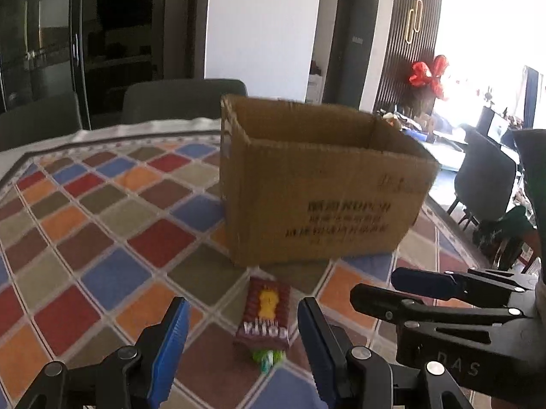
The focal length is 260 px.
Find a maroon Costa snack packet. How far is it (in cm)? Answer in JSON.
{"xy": [262, 328], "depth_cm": 20.9}
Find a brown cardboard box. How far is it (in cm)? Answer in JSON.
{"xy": [316, 181], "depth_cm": 21.9}
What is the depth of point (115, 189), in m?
0.393
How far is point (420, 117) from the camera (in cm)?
207.9
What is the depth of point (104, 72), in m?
2.433
